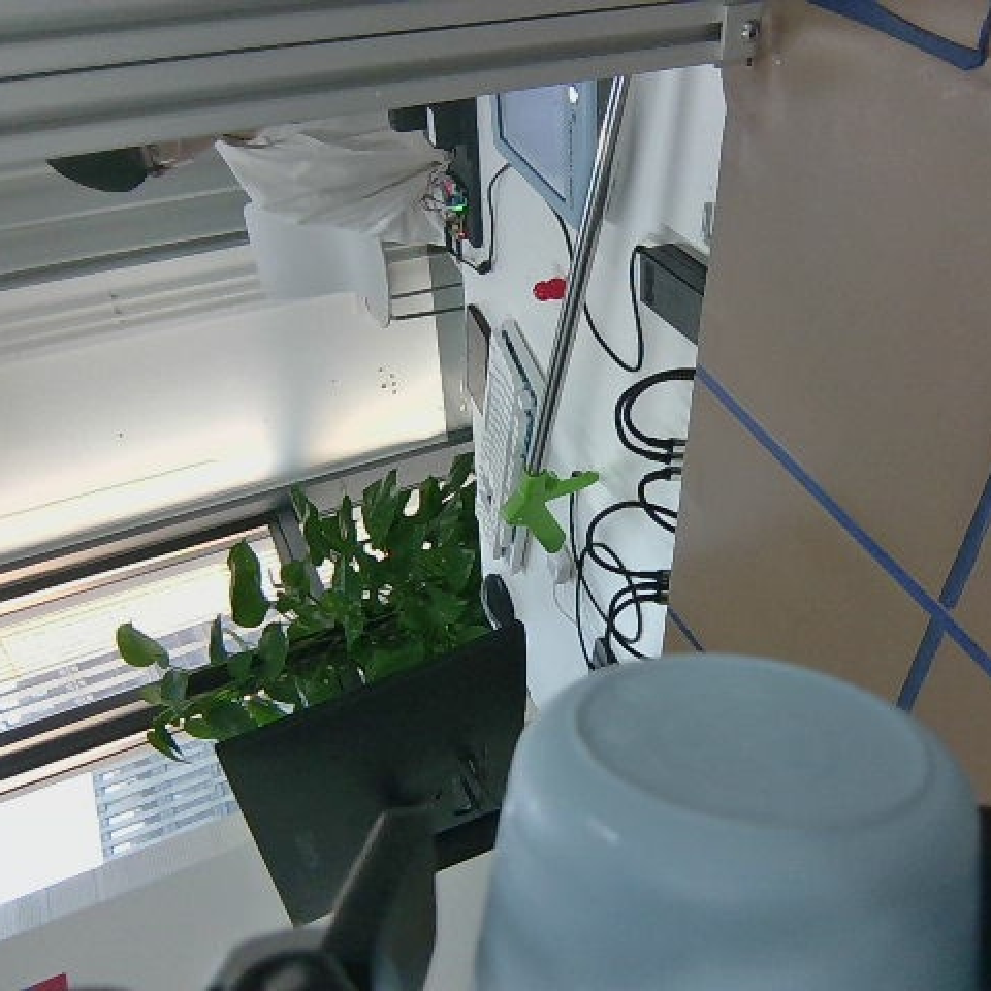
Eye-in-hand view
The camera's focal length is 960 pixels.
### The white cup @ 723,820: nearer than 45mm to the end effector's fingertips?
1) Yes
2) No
1

